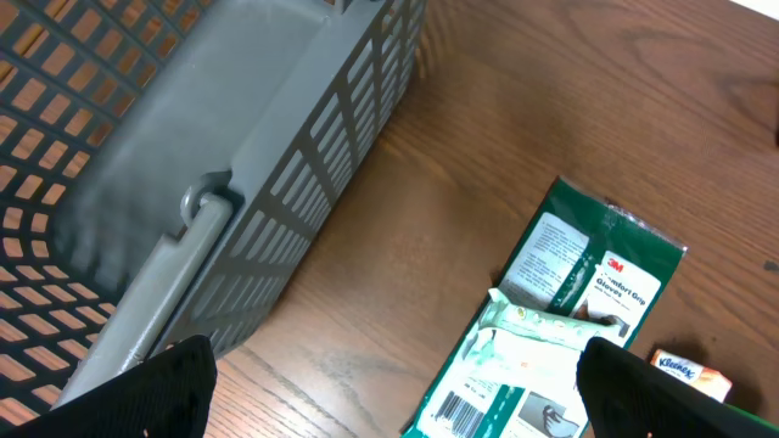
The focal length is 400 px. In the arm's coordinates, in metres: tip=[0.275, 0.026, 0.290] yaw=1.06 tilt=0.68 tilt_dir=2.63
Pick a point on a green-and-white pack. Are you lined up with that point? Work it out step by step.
Green-and-white pack: at (593, 262)
Where the gripper would land, going straight down: (389, 320)
Error right in the picture ≈ 0.197 m
Error up in the picture ≈ 0.058 m
Picture right, in the arm's axes = (cos(yaw), sin(yaw)) = (cos(1.06), sin(1.06)) = (0.489, 0.872)
Picture up, in the arm's axes = (-sin(yaw), cos(yaw)) = (-0.872, 0.489)
Move = error right × picture right + error up × picture up = 0.197 × (0.489, 0.872) + 0.058 × (-0.872, 0.489) = (0.046, 0.200) m
Target = tip + move = (0.275, 0.026) + (0.046, 0.200) = (0.321, 0.226) m
Length of the move = √(0.046² + 0.200²) = 0.205 m
Lined up (within 0.02 m)? 0.205 ≥ 0.02, so no
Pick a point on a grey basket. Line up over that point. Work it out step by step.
Grey basket: at (256, 139)
Where the gripper would land, going straight down: (389, 320)
Error right in the picture ≈ -0.048 m
Error up in the picture ≈ 0.071 m
Picture right, in the arm's axes = (cos(yaw), sin(yaw)) = (cos(1.06), sin(1.06)) = (0.489, 0.872)
Picture up, in the arm's axes = (-sin(yaw), cos(yaw)) = (-0.872, 0.489)
Move = error right × picture right + error up × picture up = -0.048 × (0.489, 0.872) + 0.071 × (-0.872, 0.489) = (-0.085, -0.007) m
Target = tip + move = (0.275, 0.026) + (-0.085, -0.007) = (0.190, 0.019) m
Length of the move = √((-0.085)² + (-0.007)²) = 0.085 m
Lined up before moving (within 0.02 m)? 0.085 ≥ 0.02, so no
